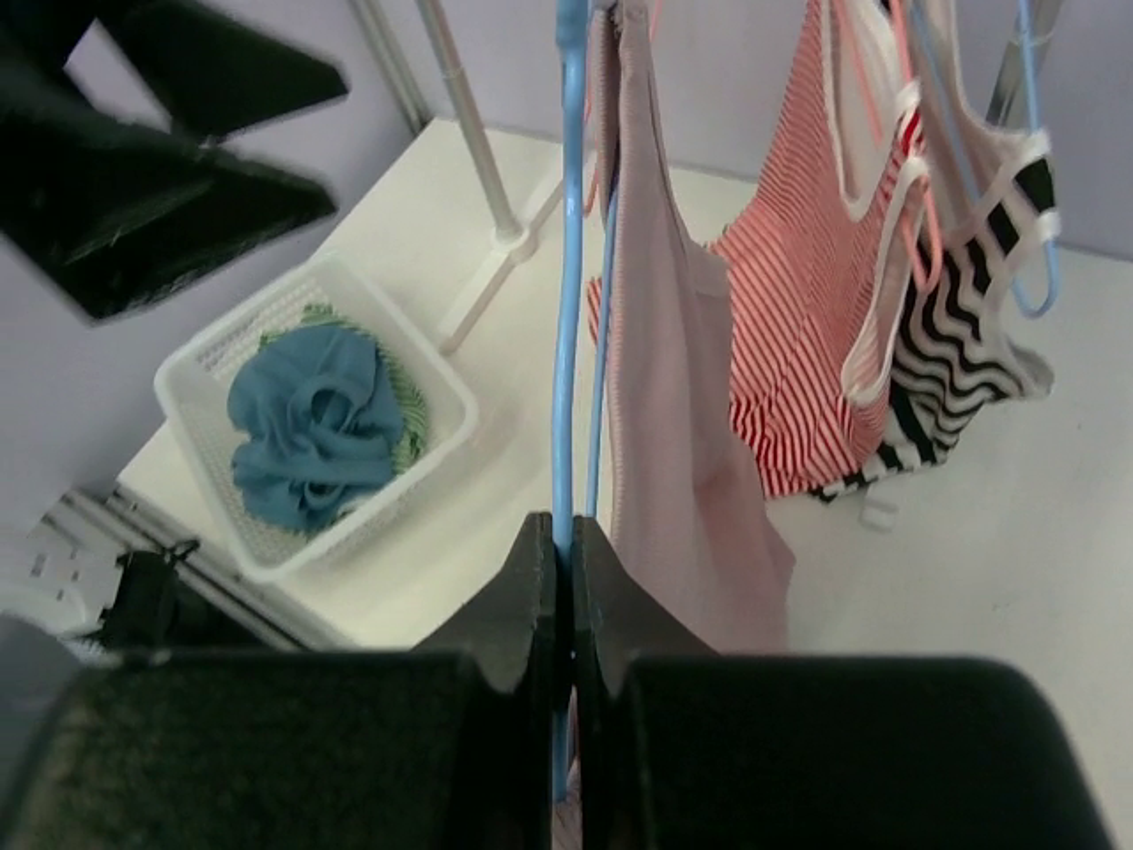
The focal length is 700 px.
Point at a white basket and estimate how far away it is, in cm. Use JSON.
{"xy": [195, 379], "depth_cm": 79.7}
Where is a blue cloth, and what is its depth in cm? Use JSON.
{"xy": [312, 399], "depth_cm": 69.2}
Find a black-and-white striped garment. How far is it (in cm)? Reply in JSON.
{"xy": [958, 363], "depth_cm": 48.4}
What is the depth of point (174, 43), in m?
0.269
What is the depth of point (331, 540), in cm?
61.8
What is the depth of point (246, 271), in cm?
95.8
